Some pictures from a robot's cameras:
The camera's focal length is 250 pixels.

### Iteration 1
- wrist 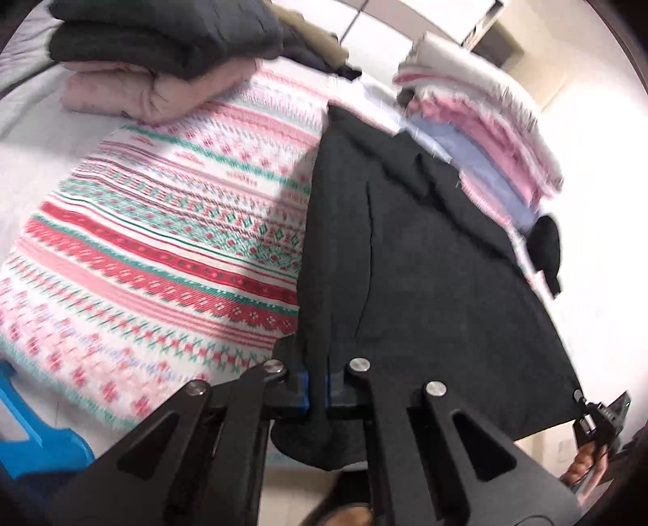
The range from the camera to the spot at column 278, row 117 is 0.379 meters.
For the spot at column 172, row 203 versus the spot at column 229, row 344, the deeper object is the spot at column 172, row 203.
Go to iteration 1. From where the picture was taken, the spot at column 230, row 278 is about 0.198 meters away.

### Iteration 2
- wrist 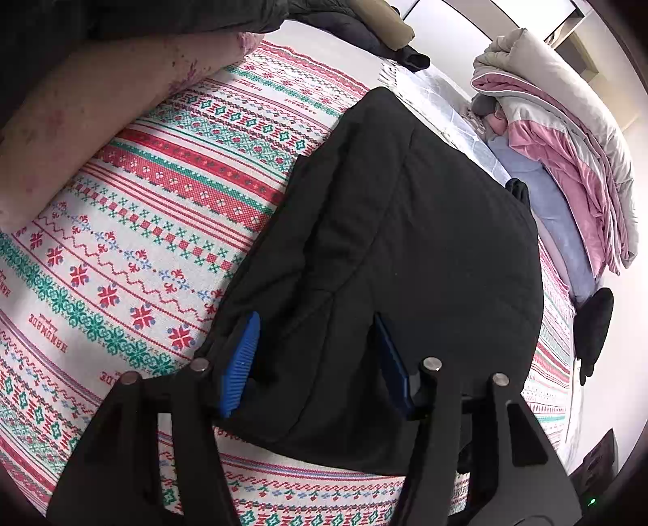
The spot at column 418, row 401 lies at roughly 0.063 meters from the camera.
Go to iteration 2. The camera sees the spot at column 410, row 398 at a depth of 0.065 meters.
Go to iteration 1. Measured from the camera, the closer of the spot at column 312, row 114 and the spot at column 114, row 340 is the spot at column 114, row 340.
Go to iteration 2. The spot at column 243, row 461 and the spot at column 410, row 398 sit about 0.123 meters from each other.
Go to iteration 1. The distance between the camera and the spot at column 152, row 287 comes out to 0.160 meters.
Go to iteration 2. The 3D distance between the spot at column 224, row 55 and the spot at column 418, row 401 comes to 0.294 meters.
